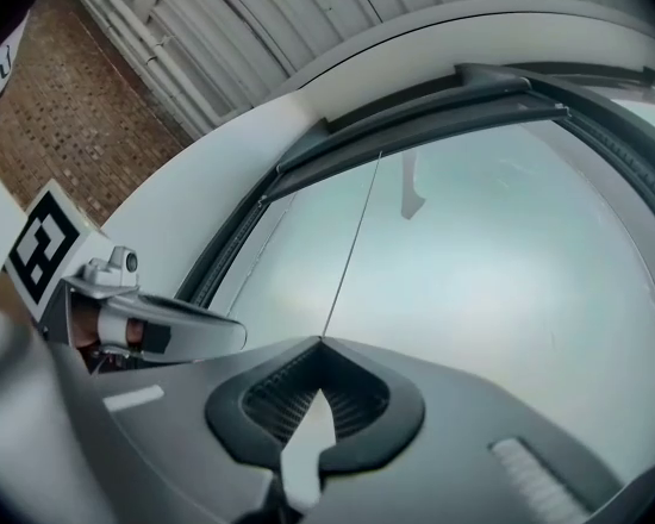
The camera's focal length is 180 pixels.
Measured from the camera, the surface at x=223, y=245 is forty-three centimetres away.
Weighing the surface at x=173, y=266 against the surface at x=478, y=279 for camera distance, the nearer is the surface at x=478, y=279.
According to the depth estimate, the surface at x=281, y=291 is thirty-four centimetres from the camera.
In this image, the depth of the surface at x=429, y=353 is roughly sixteen centimetres.
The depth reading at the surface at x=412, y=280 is twenty-one centimetres.
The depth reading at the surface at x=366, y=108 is eighty-five centimetres.
